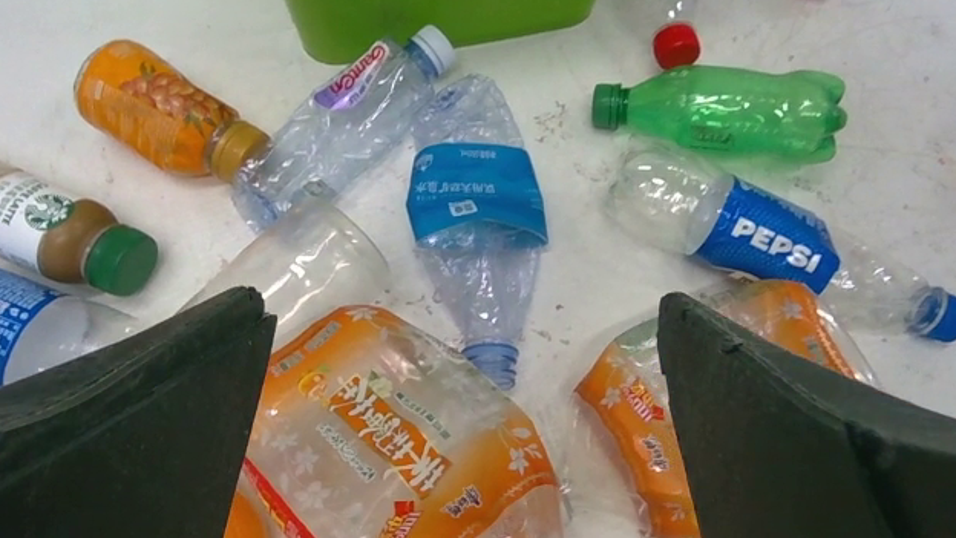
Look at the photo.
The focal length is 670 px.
If the orange-labelled bottle at <140, 103> slid steadily rightward across the picture while the green bottle at <722, 111> stayed put, would their side-to-side gap shrink at first? -> yes
Which side of the image centre is crowded by the green bottle at <722, 111>, left or right? -> right
Would a gripper nudging the orange-labelled bottle at <140, 103> straight to the image's closest side edge push it left or right? -> left
